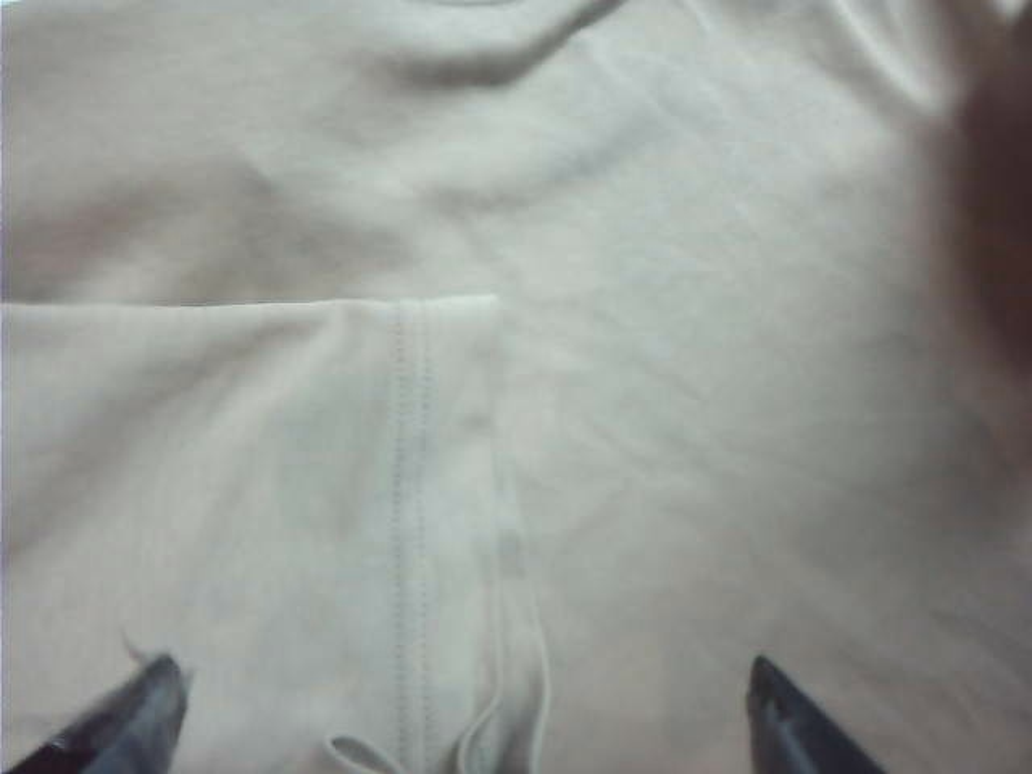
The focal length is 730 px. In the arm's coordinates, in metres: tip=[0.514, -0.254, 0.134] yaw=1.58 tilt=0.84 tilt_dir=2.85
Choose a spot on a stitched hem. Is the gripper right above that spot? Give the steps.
Stitched hem: pixel (413, 532)
Spot straight below the gripper: (375, 647)
Error right in the picture ≈ 0.006 m
Error up in the picture ≈ 0.026 m
Picture right, in the arm's axes = (cos(yaw), sin(yaw)) = (cos(1.58), sin(1.58)) = (-0.009, 1.000)
Picture up, in the arm's axes = (-sin(yaw), cos(yaw)) = (-1.000, -0.009)
Move = error right × picture right + error up × picture up = 0.006 × (-0.009, 1.000) + 0.026 × (-1.000, -0.009) = (-0.026, 0.006) m
New position = tip + move = (0.514, -0.254) + (-0.026, 0.006) = (0.488, -0.248) m
Distance to move = √((-0.026)² + 0.006²) = 0.027 m
Lined up (within 0.02 m)? 0.027 ≥ 0.02, so no
